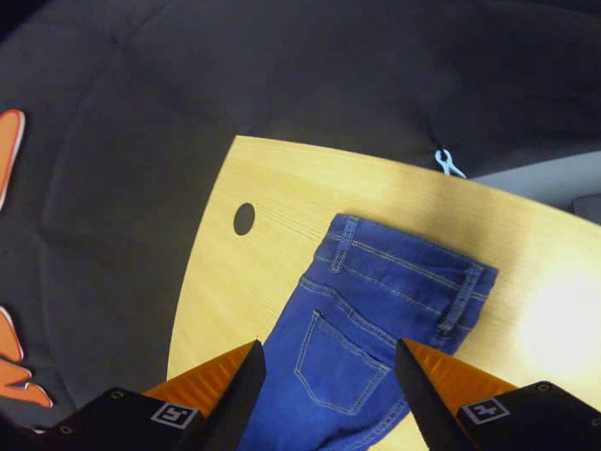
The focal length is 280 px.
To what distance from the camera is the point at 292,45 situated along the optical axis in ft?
1.202

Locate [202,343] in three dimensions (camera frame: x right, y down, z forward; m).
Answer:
(-0.198, 0.260, 0.464)

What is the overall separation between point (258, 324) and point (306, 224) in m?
0.178

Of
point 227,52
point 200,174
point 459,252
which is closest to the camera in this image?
point 459,252

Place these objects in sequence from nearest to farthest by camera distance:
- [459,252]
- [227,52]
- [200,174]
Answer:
[459,252] < [227,52] < [200,174]

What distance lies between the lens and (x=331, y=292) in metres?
0.272

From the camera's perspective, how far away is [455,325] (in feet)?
0.587

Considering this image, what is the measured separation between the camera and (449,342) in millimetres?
178

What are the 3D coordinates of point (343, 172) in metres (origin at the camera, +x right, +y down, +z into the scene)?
(0.051, -0.072, 0.318)

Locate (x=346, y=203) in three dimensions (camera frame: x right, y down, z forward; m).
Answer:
(0.052, -0.028, 0.306)

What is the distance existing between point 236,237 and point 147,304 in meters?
0.261

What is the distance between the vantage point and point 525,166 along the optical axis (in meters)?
0.712

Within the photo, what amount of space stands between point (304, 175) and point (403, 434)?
0.369 m

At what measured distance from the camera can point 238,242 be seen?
435 mm

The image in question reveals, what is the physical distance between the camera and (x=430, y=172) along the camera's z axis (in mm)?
243

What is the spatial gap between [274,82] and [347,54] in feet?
0.482

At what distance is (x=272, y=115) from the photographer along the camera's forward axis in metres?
0.507

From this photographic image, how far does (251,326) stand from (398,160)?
2.008 ft

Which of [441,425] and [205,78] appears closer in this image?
[441,425]

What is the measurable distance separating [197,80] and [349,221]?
15.18 inches

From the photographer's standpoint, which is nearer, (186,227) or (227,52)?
(227,52)

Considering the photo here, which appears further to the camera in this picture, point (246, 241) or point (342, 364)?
point (246, 241)

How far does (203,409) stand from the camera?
2.85 inches
